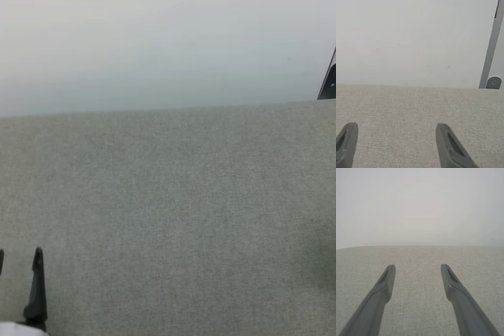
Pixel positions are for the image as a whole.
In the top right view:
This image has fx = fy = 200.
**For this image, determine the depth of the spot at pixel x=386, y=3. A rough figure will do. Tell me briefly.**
Along the camera's viewing axis, the spot at pixel x=386, y=3 is 54 cm out.

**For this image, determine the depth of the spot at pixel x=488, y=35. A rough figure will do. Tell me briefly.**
Along the camera's viewing axis, the spot at pixel x=488, y=35 is 58 cm out.

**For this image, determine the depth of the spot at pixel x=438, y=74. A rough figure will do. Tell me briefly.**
Along the camera's viewing axis, the spot at pixel x=438, y=74 is 65 cm out.

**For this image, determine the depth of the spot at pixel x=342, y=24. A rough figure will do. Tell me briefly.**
Along the camera's viewing axis, the spot at pixel x=342, y=24 is 57 cm out.

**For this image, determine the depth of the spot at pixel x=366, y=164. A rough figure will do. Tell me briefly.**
Along the camera's viewing axis, the spot at pixel x=366, y=164 is 25 cm out.

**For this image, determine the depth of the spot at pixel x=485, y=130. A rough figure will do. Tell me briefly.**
Along the camera's viewing axis, the spot at pixel x=485, y=130 is 32 cm out.

